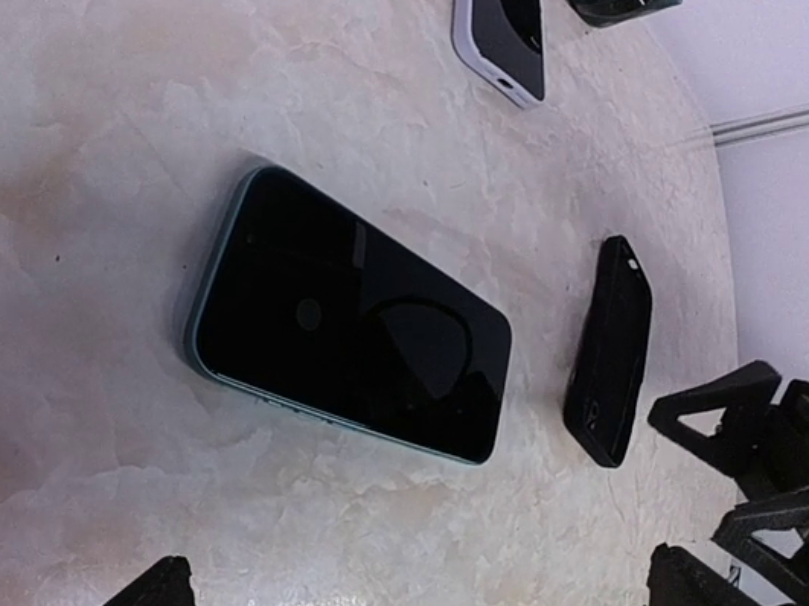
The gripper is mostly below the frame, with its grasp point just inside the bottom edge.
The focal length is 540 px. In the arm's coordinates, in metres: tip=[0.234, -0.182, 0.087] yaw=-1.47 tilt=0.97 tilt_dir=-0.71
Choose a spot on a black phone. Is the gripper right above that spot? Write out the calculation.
Black phone: pixel (319, 317)
Where the gripper would land: (226, 519)
Offset right in the image ≈ 0.030 m
Offset up in the image ≈ 0.063 m
Image right, in the arm's axes = (cos(yaw), sin(yaw)) = (cos(-1.47), sin(-1.47)) = (0.101, -0.995)
Image up, in the arm's axes = (-sin(yaw), cos(yaw)) = (0.995, 0.101)
Move = offset right * image right + offset up * image up = 0.030 * (0.101, -0.995) + 0.063 * (0.995, 0.101) = (0.066, -0.023) m
Target = tip + move = (0.234, -0.182) + (0.066, -0.023) = (0.300, -0.205) m
Length of the move = sqrt(0.066^2 + (-0.023)^2) = 0.070 m
Lined up (within 0.02 m)? 0.070 >= 0.02, so no
